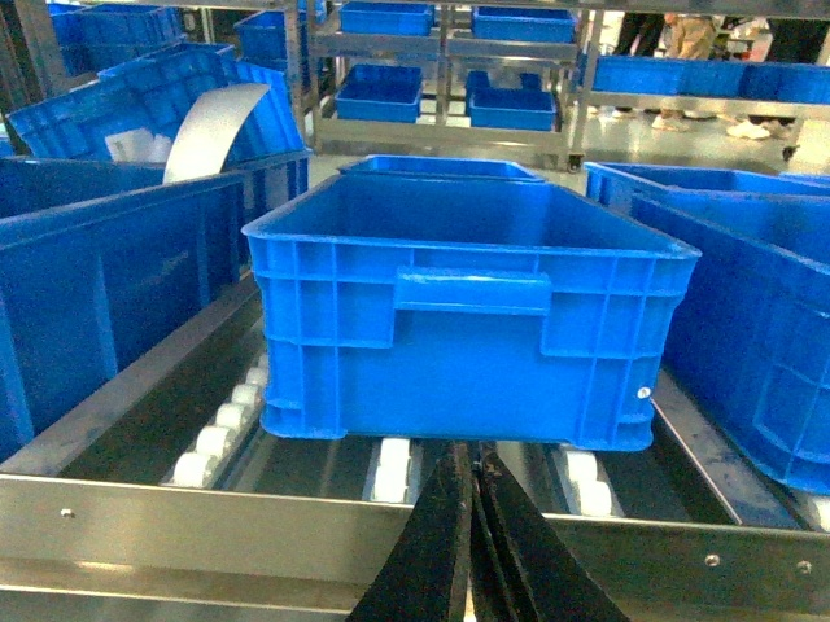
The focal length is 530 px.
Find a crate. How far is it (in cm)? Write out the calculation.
Location: (438, 307)
Edges: (264, 303), (670, 319)
Size in the image = sqrt((670 - 264)^2 + (319 - 303)^2) = 406 px
True size: about 29.0 cm
Distance = focal length * true size / size in the image = 530 * 29.0 / 406 = 37.9 cm
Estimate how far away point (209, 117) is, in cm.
69.1
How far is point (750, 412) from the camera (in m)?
0.413
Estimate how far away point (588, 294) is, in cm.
36.1
